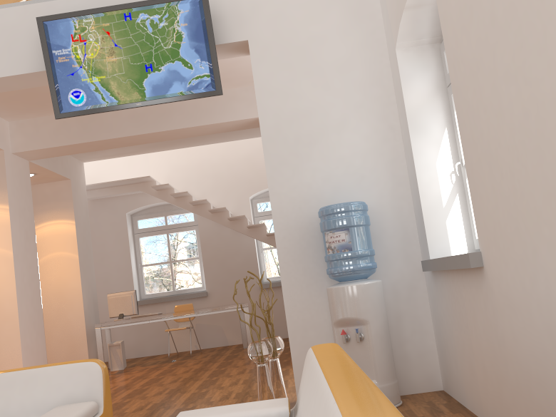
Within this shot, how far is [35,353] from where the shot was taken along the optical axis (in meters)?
7.62

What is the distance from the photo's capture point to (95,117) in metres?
7.74

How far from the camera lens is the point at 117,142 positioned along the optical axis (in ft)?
26.0

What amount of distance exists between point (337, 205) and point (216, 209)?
6.01 m

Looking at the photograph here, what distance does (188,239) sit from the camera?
13.6 m

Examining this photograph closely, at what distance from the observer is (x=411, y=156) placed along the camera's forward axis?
482cm

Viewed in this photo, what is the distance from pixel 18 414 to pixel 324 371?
8.04 ft

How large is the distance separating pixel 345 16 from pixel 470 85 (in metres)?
2.32

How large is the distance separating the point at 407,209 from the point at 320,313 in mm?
1077

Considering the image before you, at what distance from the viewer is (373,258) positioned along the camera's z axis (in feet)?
15.3

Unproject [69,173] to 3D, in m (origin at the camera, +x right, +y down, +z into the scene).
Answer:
(-3.22, -0.54, 9.71)

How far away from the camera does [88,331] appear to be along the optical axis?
956cm

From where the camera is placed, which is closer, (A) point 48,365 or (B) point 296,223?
(A) point 48,365

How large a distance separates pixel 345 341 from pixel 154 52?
8.89ft

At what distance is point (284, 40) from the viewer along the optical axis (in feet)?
17.1

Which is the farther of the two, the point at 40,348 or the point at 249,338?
the point at 249,338

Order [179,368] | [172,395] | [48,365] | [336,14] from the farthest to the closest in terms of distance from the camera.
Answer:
1. [179,368]
2. [172,395]
3. [336,14]
4. [48,365]

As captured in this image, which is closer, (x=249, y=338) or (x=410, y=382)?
(x=410, y=382)

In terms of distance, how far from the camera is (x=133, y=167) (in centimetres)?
1169

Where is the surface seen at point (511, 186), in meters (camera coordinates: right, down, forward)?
(1.02, -0.10, 2.78)

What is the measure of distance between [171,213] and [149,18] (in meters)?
7.12

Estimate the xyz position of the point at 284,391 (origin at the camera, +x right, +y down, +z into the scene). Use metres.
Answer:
(0.05, 1.49, 5.15)

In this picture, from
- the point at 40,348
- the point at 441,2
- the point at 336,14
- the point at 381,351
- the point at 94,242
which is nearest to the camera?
the point at 441,2
